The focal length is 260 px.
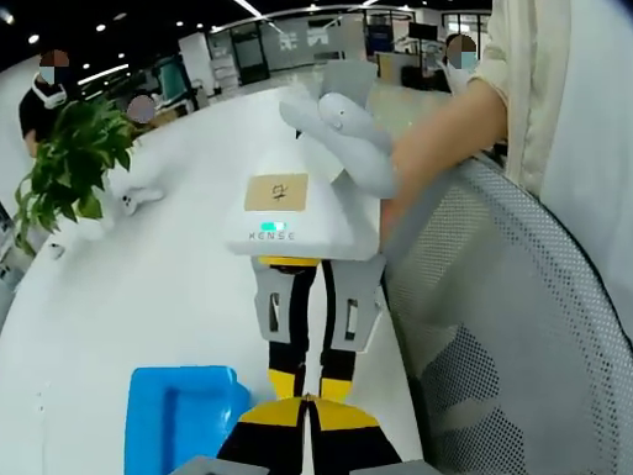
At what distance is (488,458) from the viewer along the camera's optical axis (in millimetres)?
118

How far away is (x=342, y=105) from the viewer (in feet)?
0.28

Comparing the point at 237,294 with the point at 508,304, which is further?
the point at 237,294

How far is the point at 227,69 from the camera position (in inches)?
182.88

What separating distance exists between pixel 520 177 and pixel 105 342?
55.0 cm

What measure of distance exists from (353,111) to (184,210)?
19.29 inches

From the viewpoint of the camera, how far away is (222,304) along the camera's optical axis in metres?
0.30

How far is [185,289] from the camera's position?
330 mm

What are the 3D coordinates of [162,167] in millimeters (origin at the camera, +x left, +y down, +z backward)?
(498, -246, -724)

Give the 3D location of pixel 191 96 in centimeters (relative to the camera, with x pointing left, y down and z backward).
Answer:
(85.9, -102.9, -149.9)

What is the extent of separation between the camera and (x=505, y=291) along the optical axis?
17.0cm

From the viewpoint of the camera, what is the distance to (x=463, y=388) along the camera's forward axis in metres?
0.18

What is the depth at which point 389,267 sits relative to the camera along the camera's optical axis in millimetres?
312

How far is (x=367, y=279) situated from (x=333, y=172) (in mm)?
78

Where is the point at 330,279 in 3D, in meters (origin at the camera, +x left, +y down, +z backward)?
(-0.009, 0.026, -0.160)

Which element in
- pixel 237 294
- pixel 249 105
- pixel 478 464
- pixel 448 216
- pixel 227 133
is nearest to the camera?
pixel 478 464

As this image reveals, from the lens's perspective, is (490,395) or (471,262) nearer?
(490,395)

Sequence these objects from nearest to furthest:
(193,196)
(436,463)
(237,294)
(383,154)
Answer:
(383,154) → (436,463) → (237,294) → (193,196)

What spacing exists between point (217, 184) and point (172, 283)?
267mm

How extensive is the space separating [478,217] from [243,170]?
0.49m

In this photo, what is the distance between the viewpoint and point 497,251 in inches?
7.29

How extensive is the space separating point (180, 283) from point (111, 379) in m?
0.18

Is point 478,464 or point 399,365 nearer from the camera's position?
point 478,464
